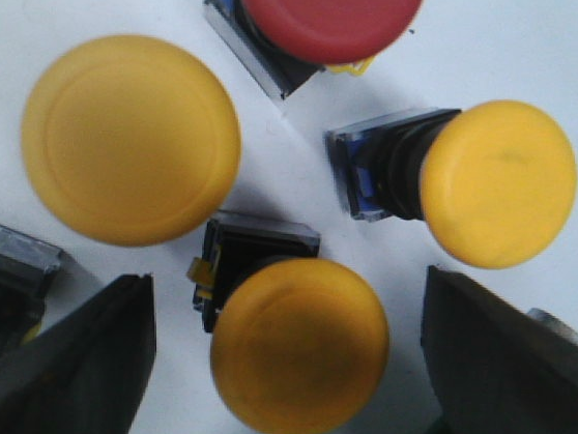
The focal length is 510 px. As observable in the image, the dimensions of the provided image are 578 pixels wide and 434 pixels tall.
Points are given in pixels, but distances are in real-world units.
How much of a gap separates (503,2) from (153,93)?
151 mm

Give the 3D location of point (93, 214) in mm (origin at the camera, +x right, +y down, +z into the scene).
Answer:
(-35, 0, 91)

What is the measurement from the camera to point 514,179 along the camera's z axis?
11.4 cm

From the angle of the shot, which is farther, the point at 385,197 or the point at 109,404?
the point at 385,197

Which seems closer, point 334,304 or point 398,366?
point 334,304

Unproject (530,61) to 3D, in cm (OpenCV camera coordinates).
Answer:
(9.1, -5.9, 19.1)

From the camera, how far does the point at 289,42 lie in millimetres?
95

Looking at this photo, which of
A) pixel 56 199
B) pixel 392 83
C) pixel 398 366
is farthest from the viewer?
pixel 398 366

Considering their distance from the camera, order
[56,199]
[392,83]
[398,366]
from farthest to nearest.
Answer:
[398,366], [392,83], [56,199]

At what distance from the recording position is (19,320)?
4.92 inches

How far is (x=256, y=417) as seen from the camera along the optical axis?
0.348 ft

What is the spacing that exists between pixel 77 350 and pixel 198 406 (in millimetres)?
112

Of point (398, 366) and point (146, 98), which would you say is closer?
point (146, 98)

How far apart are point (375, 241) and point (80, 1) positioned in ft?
0.41

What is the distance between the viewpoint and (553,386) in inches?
2.85

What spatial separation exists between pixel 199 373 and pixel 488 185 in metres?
0.12

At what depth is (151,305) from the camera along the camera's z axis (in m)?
0.12

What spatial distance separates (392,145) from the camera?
5.64 inches

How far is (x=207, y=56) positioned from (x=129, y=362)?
10.1 cm

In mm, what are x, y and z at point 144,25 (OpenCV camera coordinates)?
(-45, -60, 156)

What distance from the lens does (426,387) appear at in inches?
8.04

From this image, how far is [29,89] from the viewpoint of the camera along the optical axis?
0.15m

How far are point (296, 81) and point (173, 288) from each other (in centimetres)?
8.1
